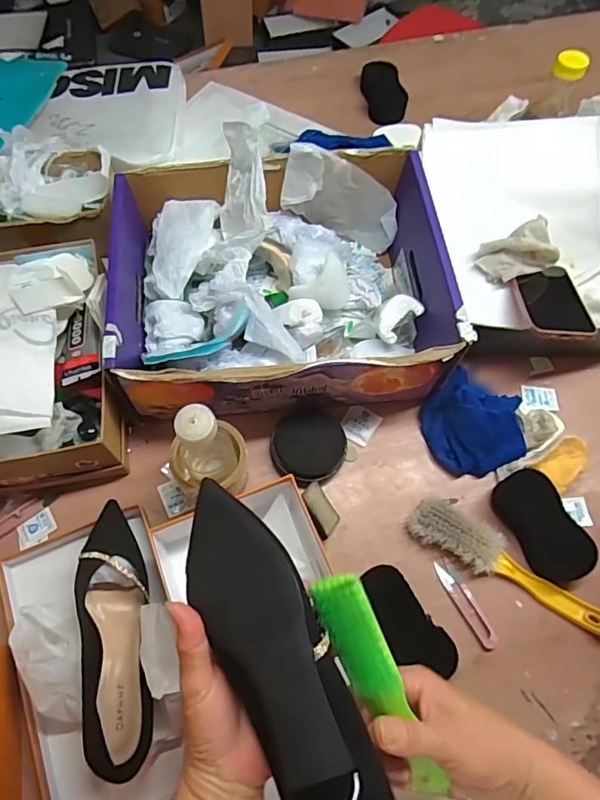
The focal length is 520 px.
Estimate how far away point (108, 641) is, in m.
0.51
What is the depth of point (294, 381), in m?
0.62
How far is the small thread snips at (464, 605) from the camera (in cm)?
58.5
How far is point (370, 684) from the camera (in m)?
0.33
